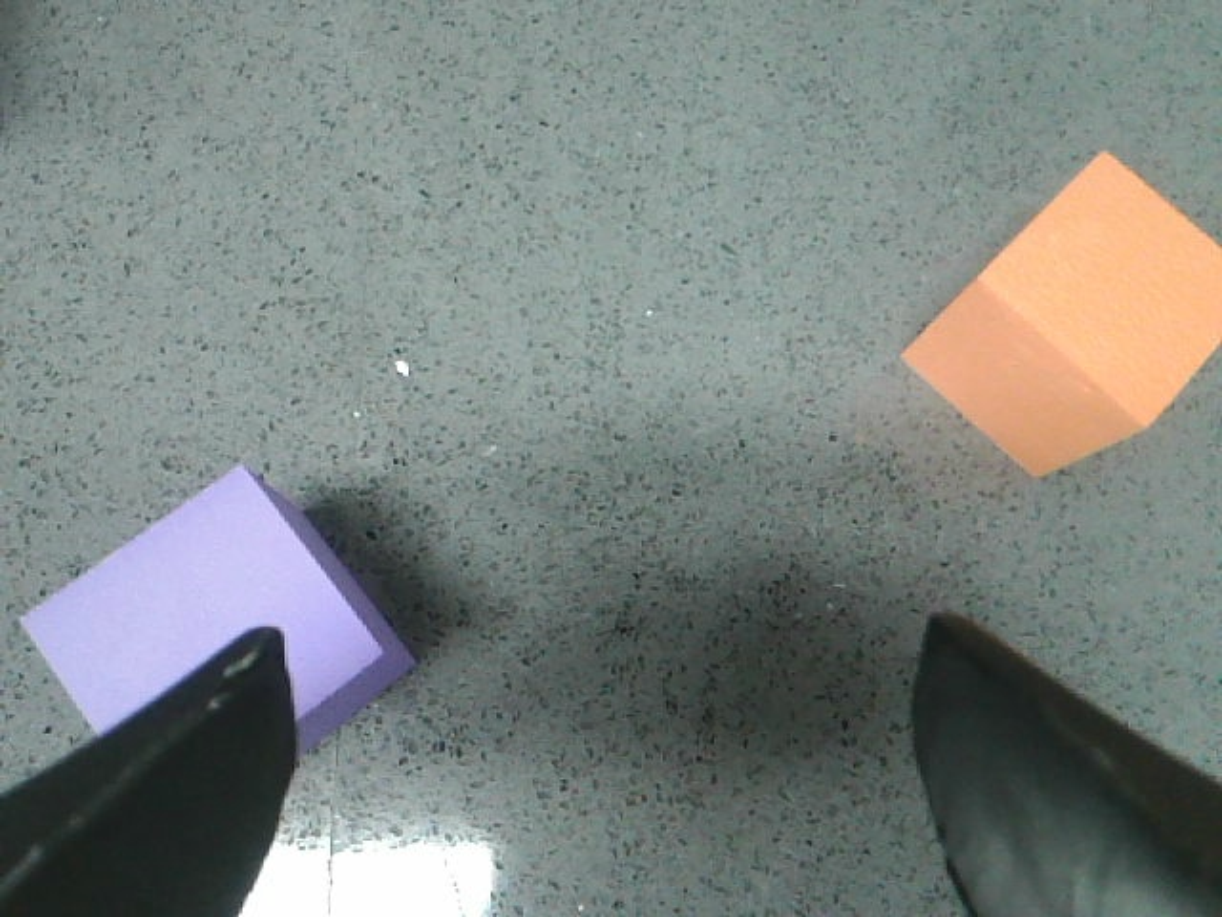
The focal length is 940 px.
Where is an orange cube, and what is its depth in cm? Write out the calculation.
Position in the image: (1089, 323)
Edge pixels: (1006, 247), (1166, 407)
Apparent size = √((1166 - 1006)² + (407 - 247)²) = 226 px
Real size ≈ 6.0 cm
Distance from the camera = focal length · real size / apparent size = 940 · 6.0 / 226 = 25.0 cm
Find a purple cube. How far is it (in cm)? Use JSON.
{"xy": [235, 562], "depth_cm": 22.8}
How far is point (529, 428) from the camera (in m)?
0.30
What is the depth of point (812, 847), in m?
0.28
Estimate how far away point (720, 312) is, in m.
0.32
